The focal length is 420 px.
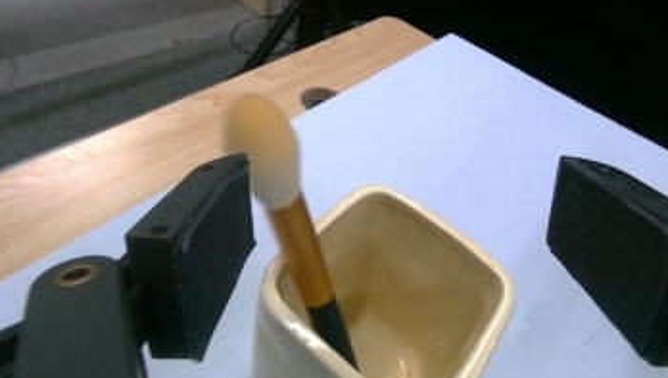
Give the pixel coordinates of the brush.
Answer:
(279, 185)

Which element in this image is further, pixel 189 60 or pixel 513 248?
pixel 189 60

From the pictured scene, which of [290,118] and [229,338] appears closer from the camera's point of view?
[229,338]

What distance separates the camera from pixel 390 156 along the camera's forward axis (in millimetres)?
378

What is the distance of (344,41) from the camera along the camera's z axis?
21.23 inches

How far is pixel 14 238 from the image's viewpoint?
28.6cm

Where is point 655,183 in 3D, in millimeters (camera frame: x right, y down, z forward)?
(341, -6, 418)

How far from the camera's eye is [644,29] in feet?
2.461

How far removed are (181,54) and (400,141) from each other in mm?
1417

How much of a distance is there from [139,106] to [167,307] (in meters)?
1.442

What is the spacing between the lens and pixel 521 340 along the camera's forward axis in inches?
10.89

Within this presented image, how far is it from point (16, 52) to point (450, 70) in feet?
5.045

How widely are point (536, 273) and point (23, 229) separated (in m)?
0.367

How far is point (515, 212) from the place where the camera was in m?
0.356

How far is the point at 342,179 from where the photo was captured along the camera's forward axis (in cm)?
34.9

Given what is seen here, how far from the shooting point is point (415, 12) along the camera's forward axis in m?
1.216

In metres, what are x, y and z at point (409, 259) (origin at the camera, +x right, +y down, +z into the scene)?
(0.038, 0.035, 0.207)
